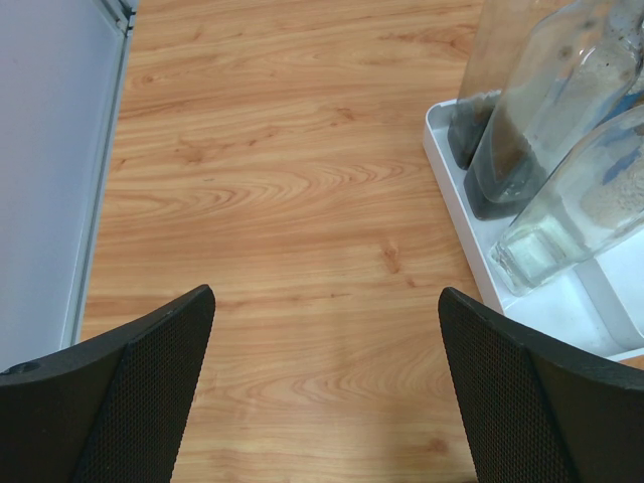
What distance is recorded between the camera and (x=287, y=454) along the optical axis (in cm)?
33.9

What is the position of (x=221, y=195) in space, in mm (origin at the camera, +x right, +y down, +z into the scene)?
(-118, -54, 435)

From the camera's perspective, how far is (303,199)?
16.58 inches

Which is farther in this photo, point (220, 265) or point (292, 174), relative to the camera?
point (292, 174)

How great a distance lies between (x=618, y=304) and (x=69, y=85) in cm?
64.7

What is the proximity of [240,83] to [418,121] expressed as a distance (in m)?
0.224

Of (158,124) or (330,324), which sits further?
(158,124)

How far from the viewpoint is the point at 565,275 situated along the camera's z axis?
36.1 centimetres

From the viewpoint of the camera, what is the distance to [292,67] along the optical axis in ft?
1.593

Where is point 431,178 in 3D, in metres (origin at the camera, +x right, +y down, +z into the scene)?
(0.107, -0.069, 0.412)

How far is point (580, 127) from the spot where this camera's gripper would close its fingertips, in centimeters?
20.3

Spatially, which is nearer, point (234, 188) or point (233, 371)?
point (233, 371)

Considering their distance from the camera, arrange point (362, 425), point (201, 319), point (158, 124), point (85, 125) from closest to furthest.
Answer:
point (201, 319)
point (362, 425)
point (158, 124)
point (85, 125)

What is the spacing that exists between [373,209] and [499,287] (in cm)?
14.2

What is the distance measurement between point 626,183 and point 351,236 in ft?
0.799

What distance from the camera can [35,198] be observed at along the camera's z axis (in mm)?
430

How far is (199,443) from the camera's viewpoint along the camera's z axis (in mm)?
349

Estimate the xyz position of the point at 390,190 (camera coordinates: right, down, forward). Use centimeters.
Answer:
(6.5, -5.7, 41.3)

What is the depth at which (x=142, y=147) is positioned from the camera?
470mm

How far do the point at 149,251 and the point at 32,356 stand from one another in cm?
16.4

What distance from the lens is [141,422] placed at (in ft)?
0.304

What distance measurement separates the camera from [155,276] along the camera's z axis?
0.411 m

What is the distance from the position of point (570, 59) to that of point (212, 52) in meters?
0.438

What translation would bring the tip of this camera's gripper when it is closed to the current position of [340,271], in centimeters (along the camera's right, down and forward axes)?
(1.3, 0.6, 24.0)

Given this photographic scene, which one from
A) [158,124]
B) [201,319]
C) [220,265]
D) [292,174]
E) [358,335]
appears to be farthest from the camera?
[158,124]

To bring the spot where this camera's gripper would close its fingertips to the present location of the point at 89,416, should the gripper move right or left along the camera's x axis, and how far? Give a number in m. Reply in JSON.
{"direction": "left", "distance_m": 0.044}

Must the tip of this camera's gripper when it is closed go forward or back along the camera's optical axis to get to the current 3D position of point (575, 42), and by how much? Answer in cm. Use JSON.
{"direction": "forward", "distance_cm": 5.8}
